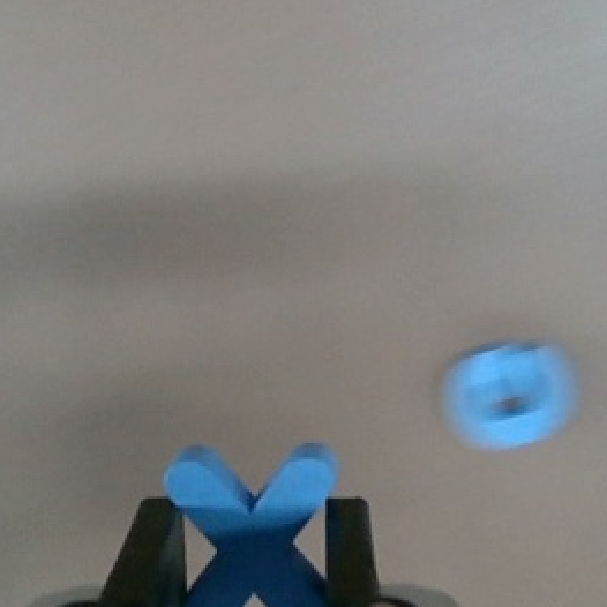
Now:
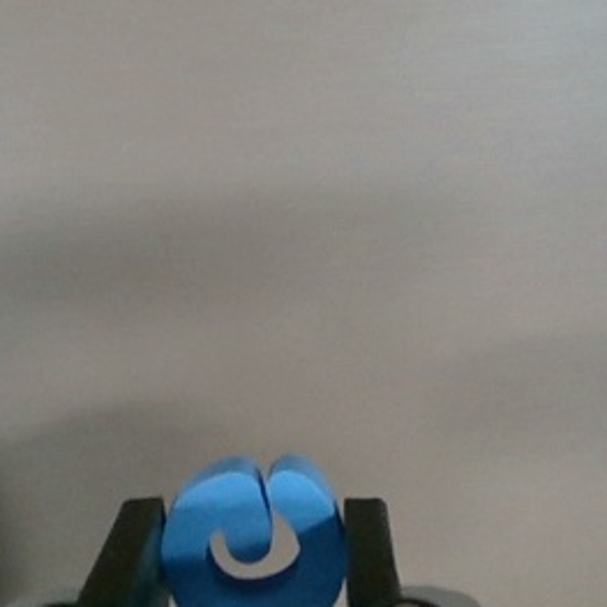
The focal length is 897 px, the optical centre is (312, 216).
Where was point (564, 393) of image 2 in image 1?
[447, 324]
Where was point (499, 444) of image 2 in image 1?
[385, 366]
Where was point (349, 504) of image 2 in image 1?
on the gripper
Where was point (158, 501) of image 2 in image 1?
on the gripper
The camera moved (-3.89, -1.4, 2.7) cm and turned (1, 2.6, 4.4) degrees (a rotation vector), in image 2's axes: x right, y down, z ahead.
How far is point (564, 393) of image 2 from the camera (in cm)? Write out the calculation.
In image 1: (447, 324)
Lens distortion: small
Without the rotation = (447, 324) rotated by (-1, -2.6, -4.4) degrees = (414, 330)
Shift in x = 414 - 564 = -150 px
Pixels from centre = 414 - 312 = 102 px
Depth = (focal length · move right - pixels from centre · move ahead) / shift = (897 · (-3.89) - 102 · 2.7) / (-150) = (-3489.33 - 275.4) / (-150) = -3764.73 / (-150) = 25.1 cm
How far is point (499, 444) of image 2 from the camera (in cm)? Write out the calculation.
In image 1: (385, 366)
Lens distortion: small
Without the rotation = (385, 366) rotated by (-1, -2.6, -4.4) degrees = (356, 377)
Shift in x = 356 - 499 = -143 px
Pixels from centre = 356 - 312 = 44 px
Depth = (focal length · move right - pixels from centre · move ahead) / shift = (897 · (-3.89) - 44 · 2.7) / (-143) = (-3489.33 - 118.8) / (-143) = -3608.13 / (-143) = 25.2 cm
